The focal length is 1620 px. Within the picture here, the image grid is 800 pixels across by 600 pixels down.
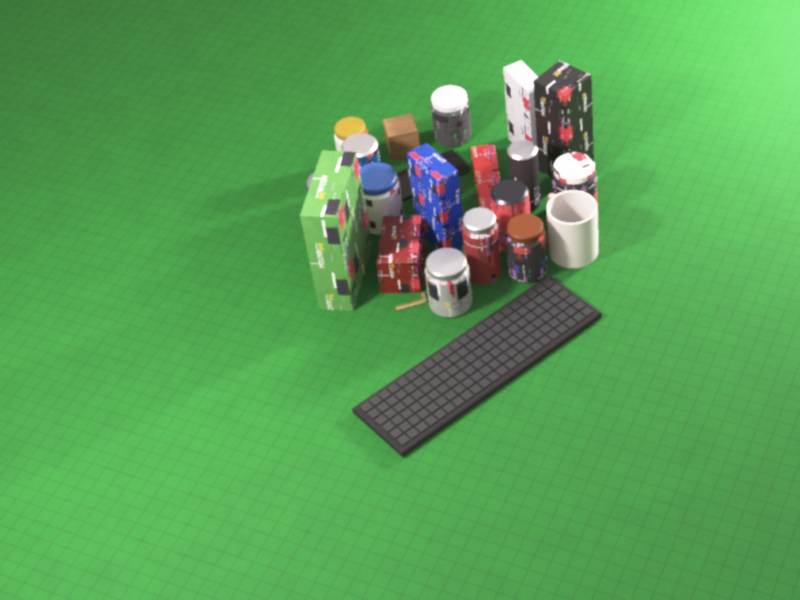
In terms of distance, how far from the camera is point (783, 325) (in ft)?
8.74

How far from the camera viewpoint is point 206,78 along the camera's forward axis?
3306 millimetres

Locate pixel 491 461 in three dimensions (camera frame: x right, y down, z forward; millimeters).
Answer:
(143, 253, 2530)

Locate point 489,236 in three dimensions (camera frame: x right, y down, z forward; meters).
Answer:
(0.151, -0.107, 2.722)

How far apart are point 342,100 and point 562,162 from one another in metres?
0.56

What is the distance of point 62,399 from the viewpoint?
8.925 ft

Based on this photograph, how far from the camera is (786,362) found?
260.8cm

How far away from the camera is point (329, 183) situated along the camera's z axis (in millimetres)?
2696

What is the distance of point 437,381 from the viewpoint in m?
2.64

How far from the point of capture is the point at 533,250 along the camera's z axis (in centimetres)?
273.8

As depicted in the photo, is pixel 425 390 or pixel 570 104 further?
pixel 570 104

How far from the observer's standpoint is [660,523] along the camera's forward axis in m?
2.41

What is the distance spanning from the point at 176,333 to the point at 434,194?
0.51 m

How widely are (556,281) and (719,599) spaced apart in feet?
2.23

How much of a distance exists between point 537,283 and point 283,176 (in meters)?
0.58

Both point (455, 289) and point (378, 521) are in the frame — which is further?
point (455, 289)

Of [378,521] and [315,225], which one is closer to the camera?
[378,521]

